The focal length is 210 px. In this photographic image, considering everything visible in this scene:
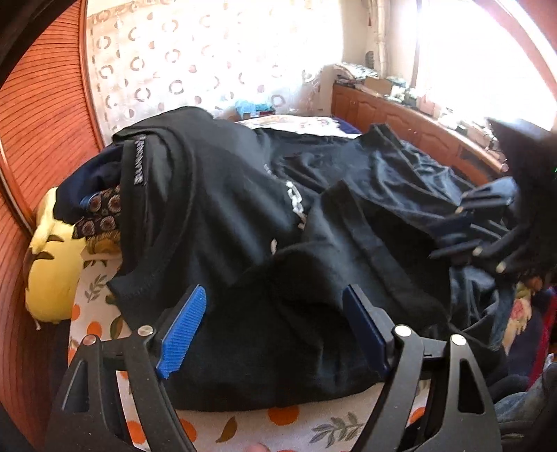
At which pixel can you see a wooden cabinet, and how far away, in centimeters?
(400, 118), 124.2 centimeters

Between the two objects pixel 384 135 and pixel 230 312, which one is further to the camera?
pixel 384 135

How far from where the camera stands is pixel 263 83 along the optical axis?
164.1 cm

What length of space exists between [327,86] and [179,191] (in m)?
2.279

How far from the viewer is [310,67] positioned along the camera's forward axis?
5.218 ft

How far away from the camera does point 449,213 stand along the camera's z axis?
234 millimetres

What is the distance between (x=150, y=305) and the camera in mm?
133

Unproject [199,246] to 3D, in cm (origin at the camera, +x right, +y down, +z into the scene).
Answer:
(-5.3, 1.0, 14.9)

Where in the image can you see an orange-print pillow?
[313,427]

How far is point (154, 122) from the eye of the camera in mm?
204

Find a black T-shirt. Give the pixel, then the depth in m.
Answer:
(226, 208), 0.161 m

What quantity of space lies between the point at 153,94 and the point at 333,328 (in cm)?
207.8

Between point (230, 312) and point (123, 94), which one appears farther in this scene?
point (123, 94)

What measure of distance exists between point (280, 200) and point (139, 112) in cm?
201.8

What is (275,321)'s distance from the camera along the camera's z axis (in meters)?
0.129

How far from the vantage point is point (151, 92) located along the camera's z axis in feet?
4.387

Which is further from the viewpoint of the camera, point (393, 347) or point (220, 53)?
point (220, 53)

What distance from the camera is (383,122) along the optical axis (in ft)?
4.660

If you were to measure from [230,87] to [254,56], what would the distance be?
377 millimetres

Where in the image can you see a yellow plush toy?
(52, 264)

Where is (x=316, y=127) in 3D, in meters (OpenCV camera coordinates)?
(0.276, -0.668, 1.218)
